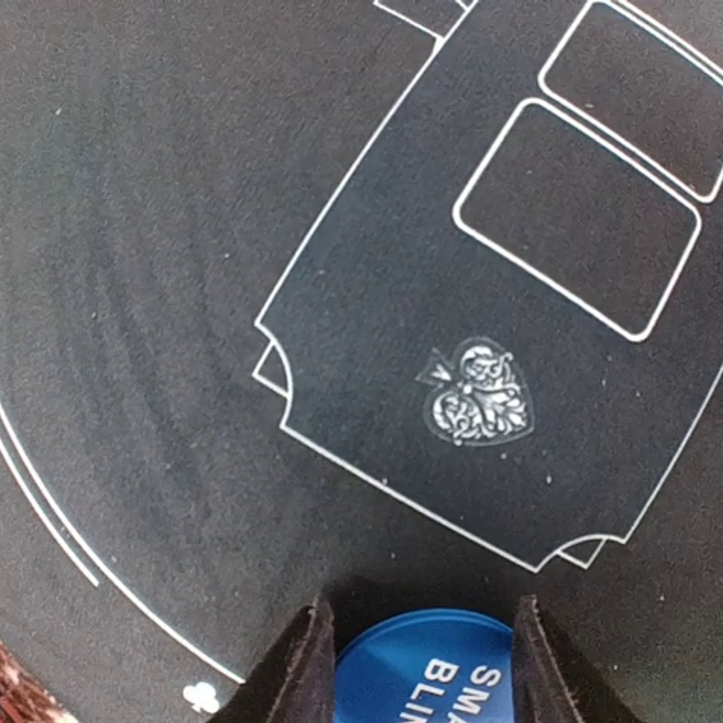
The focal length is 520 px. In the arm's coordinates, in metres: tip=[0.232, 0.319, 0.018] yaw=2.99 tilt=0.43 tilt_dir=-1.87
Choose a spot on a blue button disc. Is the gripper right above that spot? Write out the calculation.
Blue button disc: at (430, 669)
Going straight down, the gripper lands at: (424, 629)
Error right in the image ≈ 0.001 m
Error up in the image ≈ -0.009 m
Image right, in the arm's axes = (cos(yaw), sin(yaw)) = (cos(2.99), sin(2.99)) = (-0.989, 0.151)
Image up, in the arm's axes = (-sin(yaw), cos(yaw)) = (-0.151, -0.989)
Move = error right * image right + error up * image up = 0.001 * (-0.989, 0.151) + (-0.009) * (-0.151, -0.989) = (0.000, 0.009) m
New position = tip + move = (0.232, 0.319) + (0.000, 0.009) = (0.232, 0.328) m
Length of the move = sqrt(0.000^2 + 0.009^2) = 0.009 m
Lined up (within 0.02 m)? 0.009 < 0.02, so yes
